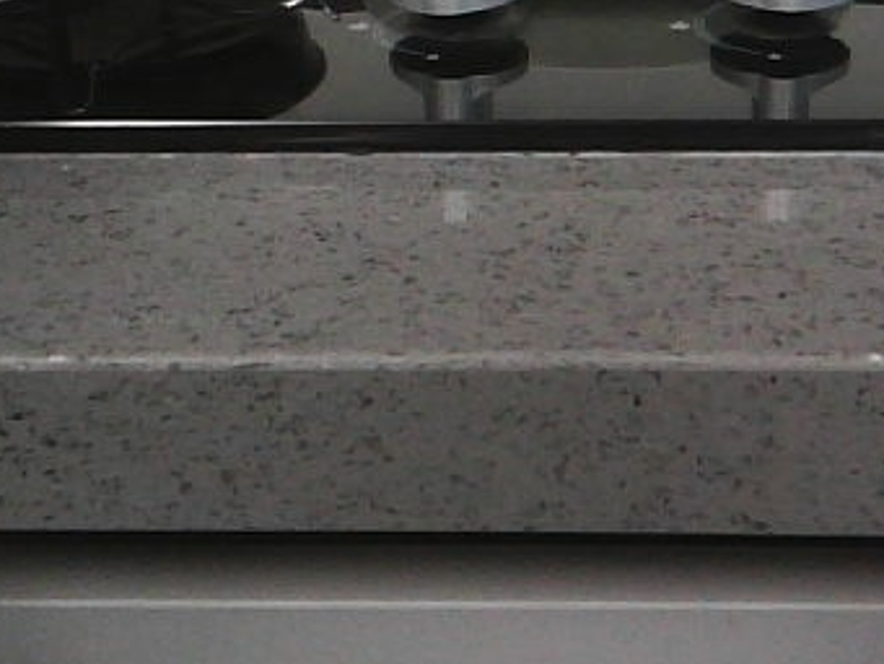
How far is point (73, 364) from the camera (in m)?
0.235
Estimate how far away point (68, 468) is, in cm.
24.3
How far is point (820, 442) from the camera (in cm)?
23.7
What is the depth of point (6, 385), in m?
0.236
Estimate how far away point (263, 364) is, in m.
0.234
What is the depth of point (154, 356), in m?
0.234
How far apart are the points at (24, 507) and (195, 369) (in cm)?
4.8
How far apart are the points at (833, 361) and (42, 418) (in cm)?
14.7
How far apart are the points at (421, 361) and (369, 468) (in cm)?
2.6
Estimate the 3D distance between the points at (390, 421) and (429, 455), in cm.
1.0
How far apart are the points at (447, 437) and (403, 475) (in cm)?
1.2
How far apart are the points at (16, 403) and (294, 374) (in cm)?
5.3
